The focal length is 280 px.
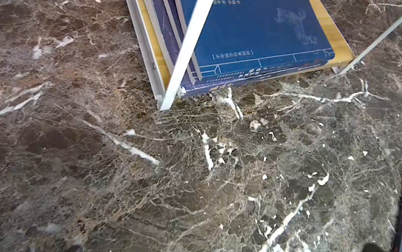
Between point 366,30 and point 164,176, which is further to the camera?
point 366,30

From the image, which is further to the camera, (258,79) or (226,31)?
(258,79)

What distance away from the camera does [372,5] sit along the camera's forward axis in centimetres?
53.5

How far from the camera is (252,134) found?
1.080 ft

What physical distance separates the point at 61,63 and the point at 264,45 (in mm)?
220

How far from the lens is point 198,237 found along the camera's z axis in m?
0.268

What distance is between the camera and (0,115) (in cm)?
26.7

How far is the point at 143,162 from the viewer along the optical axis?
0.283m

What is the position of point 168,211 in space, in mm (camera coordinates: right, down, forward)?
(-30, 73, 271)

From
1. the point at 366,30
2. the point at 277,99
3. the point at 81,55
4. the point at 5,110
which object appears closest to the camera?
the point at 5,110

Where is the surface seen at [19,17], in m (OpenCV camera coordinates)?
(-0.198, -0.113, 0.312)

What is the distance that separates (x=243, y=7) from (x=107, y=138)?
19.8 centimetres

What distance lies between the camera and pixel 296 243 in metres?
0.288

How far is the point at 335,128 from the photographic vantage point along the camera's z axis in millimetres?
367

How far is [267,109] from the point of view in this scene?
0.350 metres

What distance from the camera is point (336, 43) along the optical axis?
385 mm

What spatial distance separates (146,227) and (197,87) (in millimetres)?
129

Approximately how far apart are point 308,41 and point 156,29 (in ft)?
0.588

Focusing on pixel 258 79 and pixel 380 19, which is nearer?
pixel 258 79

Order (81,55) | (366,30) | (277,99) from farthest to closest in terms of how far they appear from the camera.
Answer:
(366,30) → (277,99) → (81,55)

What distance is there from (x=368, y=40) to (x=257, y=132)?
1.053ft

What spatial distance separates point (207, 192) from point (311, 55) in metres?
0.189

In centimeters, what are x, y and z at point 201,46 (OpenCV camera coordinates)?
(0.1, -7.4, 27.1)
